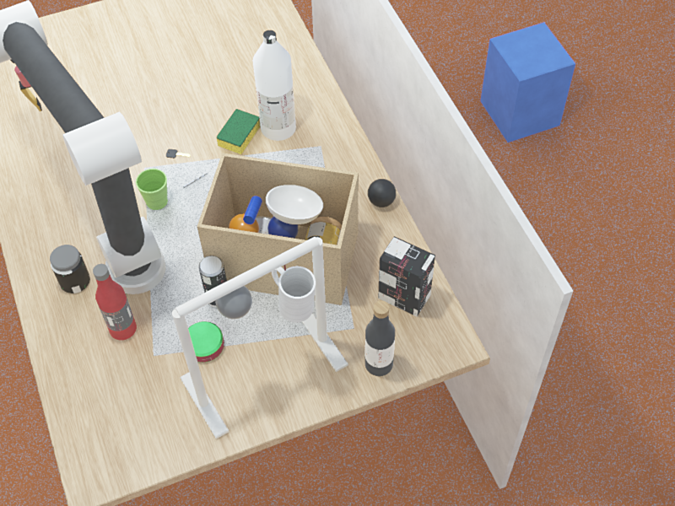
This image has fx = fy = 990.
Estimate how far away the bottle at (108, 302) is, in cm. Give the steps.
Physical size: about 5.9 cm
Edge pixels: (98, 307), (126, 296)
Size in the image = sqrt((126 - 98)^2 + (307 - 296)^2) = 30 px
Distance = focal length * physical size / size in the image = 990 * 5.9 / 30 = 194.7 cm
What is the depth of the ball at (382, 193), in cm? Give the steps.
Physical size: about 6.4 cm
Edge pixels: (382, 179), (382, 207)
Size in the image = 207 - 179 = 28 px
Distance = focal length * physical size / size in the image = 990 * 6.4 / 28 = 226.3 cm
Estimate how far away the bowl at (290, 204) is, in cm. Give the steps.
Physical size: about 12.0 cm
Edge pixels: (267, 204), (322, 204)
Size in the image = 322 - 267 = 55 px
Distance = focal length * physical size / size in the image = 990 * 12.0 / 55 = 216.0 cm
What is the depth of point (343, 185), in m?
2.135
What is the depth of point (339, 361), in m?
2.080
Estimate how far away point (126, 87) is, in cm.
255.2
